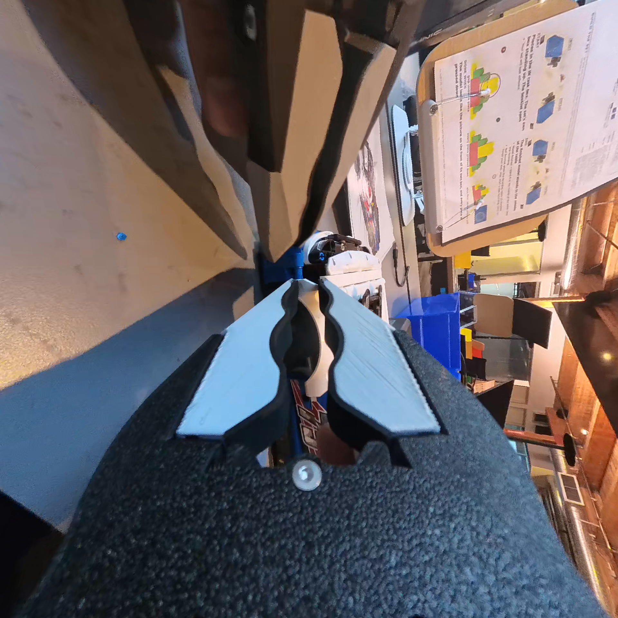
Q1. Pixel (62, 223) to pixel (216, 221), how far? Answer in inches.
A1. 2.6 in

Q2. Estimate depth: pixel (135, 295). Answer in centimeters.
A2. 10.8 cm

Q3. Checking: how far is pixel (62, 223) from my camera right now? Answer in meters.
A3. 0.088 m

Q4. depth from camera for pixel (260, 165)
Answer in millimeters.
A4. 94 mm

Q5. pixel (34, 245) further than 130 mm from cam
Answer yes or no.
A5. no

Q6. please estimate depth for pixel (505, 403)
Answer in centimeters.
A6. 88.4 cm

